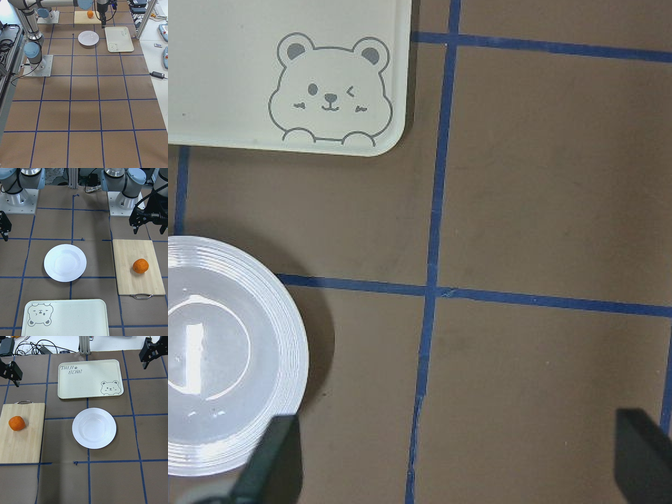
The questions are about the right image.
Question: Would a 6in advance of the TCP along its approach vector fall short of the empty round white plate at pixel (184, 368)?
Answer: Yep.

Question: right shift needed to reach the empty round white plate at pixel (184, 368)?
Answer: Nope.

